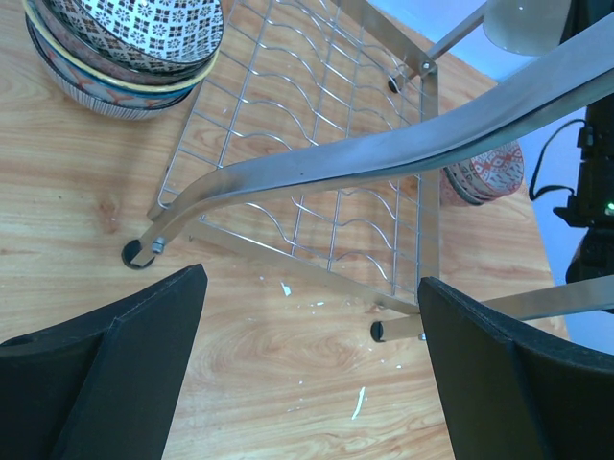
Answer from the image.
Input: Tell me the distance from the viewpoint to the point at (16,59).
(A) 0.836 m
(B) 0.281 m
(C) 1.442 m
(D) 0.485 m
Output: (B) 0.281 m
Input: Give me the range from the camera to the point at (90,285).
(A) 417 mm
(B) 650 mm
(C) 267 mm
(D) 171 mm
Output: (C) 267 mm
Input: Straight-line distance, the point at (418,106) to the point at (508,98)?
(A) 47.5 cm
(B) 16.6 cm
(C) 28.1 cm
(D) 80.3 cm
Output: (A) 47.5 cm
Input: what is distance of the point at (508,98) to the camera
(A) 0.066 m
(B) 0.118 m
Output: (B) 0.118 m
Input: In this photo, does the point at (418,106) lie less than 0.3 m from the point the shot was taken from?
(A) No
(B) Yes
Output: (A) No
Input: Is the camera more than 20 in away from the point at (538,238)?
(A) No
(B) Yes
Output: (B) Yes
